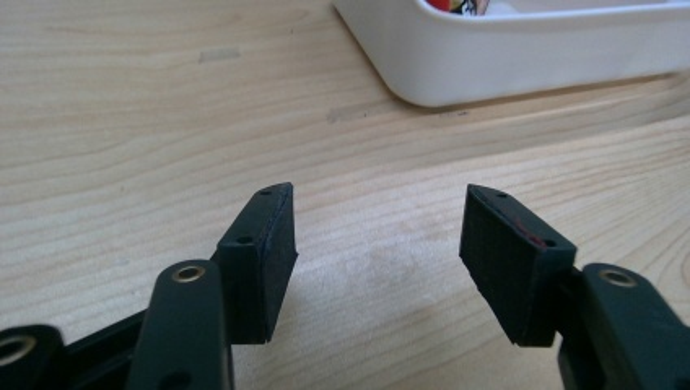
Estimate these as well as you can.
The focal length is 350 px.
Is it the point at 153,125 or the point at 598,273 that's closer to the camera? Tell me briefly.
I'd say the point at 598,273.

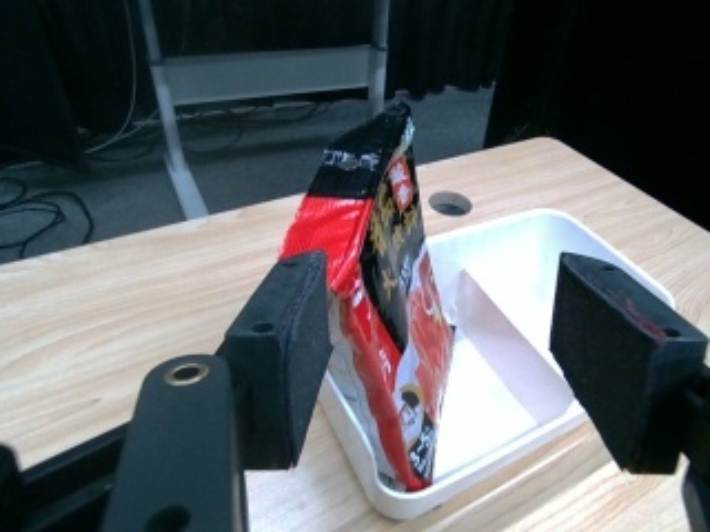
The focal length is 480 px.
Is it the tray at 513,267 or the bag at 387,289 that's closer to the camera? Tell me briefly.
I'd say the bag.

